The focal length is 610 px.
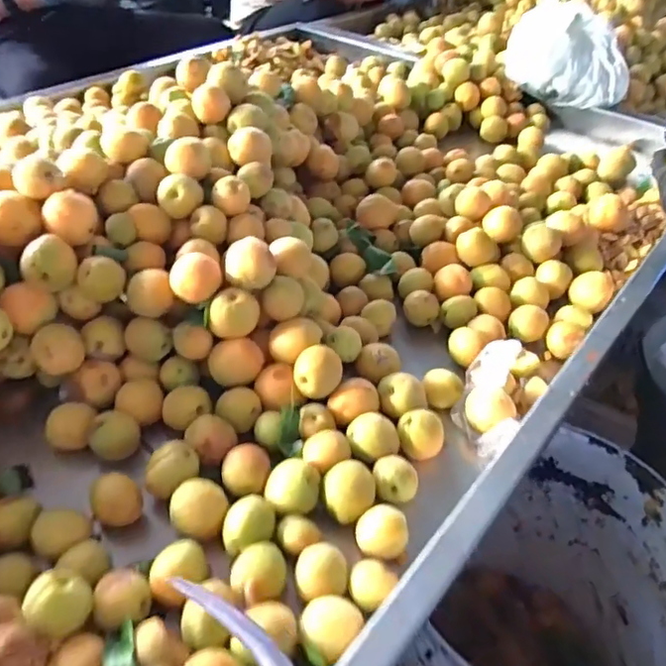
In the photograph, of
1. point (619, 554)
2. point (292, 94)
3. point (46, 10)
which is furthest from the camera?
point (46, 10)

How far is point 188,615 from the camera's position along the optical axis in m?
0.430

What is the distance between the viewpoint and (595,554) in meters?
0.734

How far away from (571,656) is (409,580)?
424mm

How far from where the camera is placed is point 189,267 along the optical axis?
22.73 inches

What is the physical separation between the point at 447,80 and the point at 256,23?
2.744 feet

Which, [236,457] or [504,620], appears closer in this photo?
[236,457]

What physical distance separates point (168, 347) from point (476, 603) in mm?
531

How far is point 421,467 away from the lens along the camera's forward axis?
567mm

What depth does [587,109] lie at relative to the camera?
111.1cm

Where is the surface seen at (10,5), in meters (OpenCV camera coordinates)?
(-0.655, -0.666, 1.252)

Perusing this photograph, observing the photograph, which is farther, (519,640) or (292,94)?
(292,94)

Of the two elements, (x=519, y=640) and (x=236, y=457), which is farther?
(x=519, y=640)

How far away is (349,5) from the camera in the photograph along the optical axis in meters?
1.647

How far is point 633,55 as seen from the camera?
1.213m

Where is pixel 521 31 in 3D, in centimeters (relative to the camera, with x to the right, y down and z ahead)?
(36.5, -58.3, 116.9)

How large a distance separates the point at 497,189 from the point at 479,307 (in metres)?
0.222

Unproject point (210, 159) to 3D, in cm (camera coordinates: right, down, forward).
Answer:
(-13.5, -19.2, 67.5)

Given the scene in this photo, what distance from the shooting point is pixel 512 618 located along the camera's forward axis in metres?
0.779

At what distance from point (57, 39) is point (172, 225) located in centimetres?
93.0

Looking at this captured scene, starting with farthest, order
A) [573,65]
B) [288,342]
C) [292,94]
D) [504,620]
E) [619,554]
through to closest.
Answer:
[573,65], [292,94], [504,620], [619,554], [288,342]

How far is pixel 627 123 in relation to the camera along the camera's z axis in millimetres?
1104

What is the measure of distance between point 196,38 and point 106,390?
1.099 m
